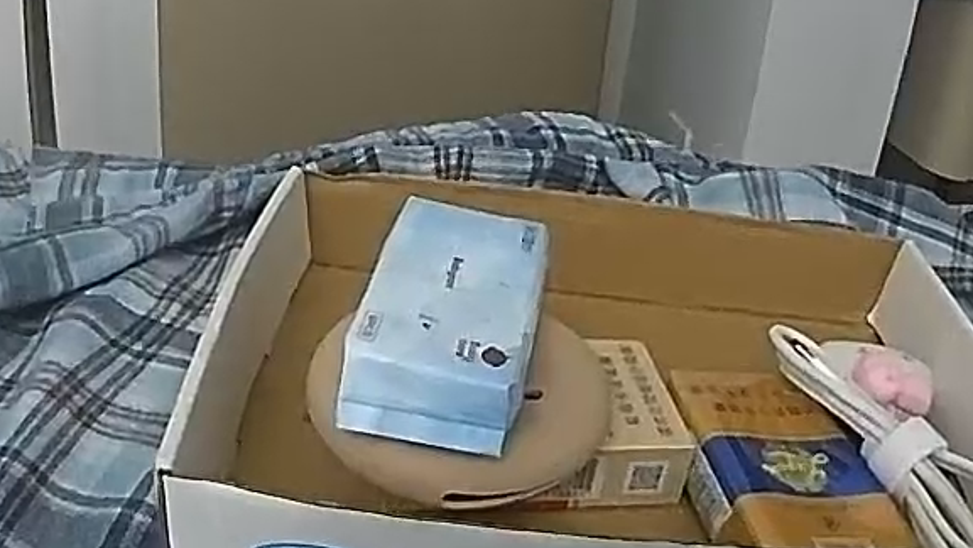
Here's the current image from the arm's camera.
true width of the blue tissue pack @ (438, 347) (m): 0.043
